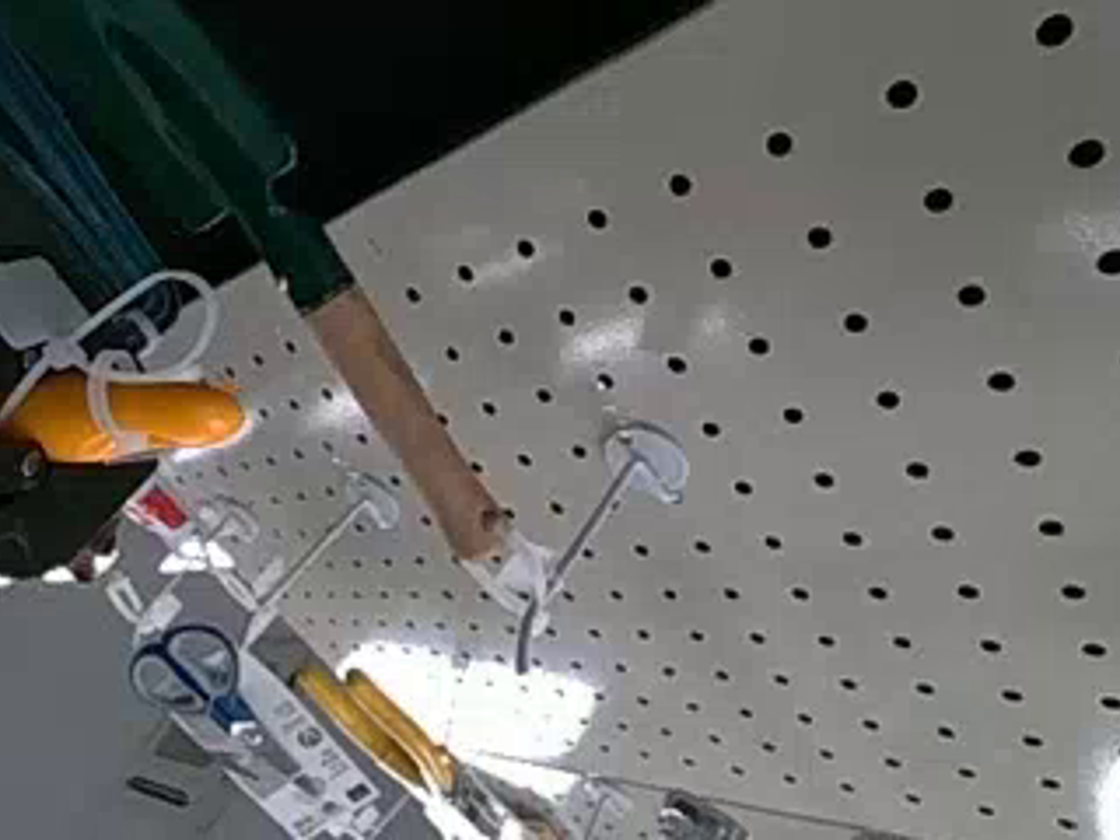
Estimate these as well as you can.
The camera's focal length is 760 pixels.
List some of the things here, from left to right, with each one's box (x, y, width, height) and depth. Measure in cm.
blue scissors: [130, 623, 115, 101], 50.8 cm
metal pegboard hook: [196, 494, 63, 52], 52.1 cm
metal pegboard hook: [242, 472, 157, 176], 40.6 cm
yellow handled tool: [298, 665, 157, 133], 37.9 cm
metal pegboard hook: [514, 420, 176, 256], 29.0 cm

